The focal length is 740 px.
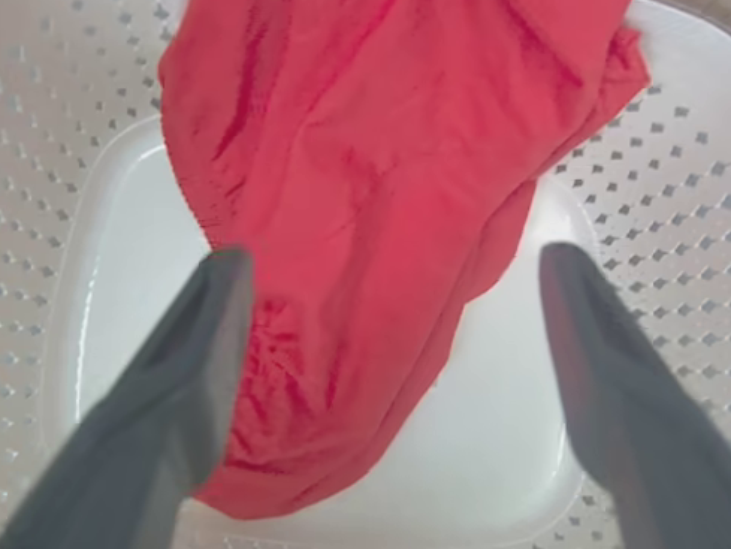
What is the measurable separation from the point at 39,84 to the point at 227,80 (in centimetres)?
7.0

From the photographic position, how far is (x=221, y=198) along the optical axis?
1.019ft

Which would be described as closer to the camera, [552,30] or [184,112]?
[552,30]

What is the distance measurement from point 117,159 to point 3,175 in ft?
0.244

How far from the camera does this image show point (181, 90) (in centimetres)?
28.1

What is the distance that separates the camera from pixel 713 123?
0.875ft

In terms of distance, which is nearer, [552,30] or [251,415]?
[552,30]

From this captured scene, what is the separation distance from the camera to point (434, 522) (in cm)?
35.0

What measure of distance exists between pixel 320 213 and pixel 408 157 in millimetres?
43

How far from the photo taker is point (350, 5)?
0.244 metres

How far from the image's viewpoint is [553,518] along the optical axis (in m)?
0.351

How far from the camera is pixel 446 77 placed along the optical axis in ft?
0.862

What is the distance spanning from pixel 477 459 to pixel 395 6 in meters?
0.216

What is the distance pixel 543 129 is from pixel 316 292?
4.17 inches

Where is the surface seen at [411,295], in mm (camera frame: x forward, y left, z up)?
(319, -20, -9)

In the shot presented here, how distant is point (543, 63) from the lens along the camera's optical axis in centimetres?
24.7

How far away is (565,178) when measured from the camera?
1.150ft

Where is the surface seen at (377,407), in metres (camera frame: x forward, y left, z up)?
(0.320, -0.005, -0.056)

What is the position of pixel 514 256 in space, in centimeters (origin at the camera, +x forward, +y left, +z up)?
(36.5, -7.4, 0.9)

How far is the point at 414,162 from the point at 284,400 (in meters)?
0.112
